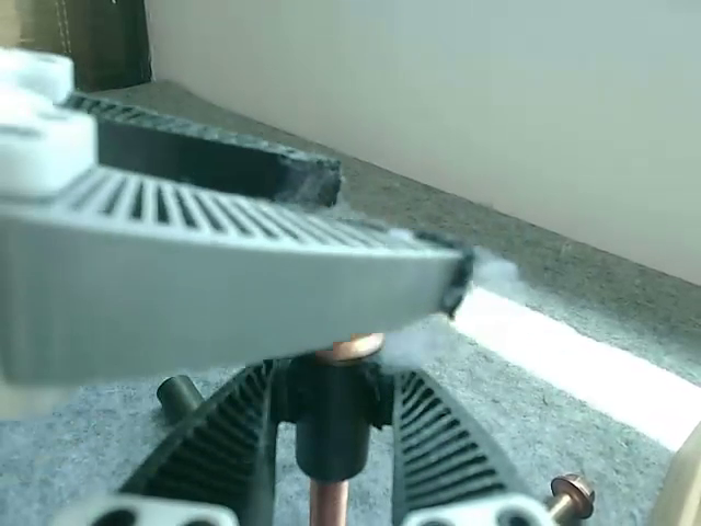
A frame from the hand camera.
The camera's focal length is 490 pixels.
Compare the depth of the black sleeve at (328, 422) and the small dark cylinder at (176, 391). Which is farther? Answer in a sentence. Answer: For the black sleeve at (328, 422) versus the small dark cylinder at (176, 391), the deeper object is the small dark cylinder.
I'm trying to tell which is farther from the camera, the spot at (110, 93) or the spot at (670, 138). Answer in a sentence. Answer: Given the spot at (110, 93) and the spot at (670, 138), the farther one from the lens is the spot at (110, 93).
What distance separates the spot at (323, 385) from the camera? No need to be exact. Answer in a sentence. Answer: From the lens, the spot at (323, 385) is about 4 inches away.
